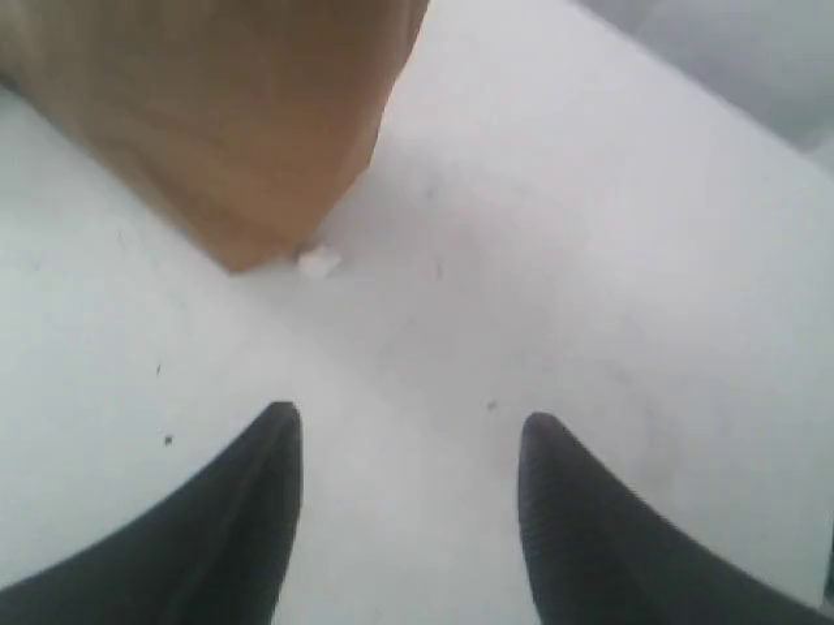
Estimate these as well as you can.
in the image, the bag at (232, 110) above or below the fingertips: Above
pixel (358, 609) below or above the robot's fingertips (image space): Below
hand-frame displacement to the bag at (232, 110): Left by 0.070 metres / up by 0.047 metres / forward by 0.162 metres
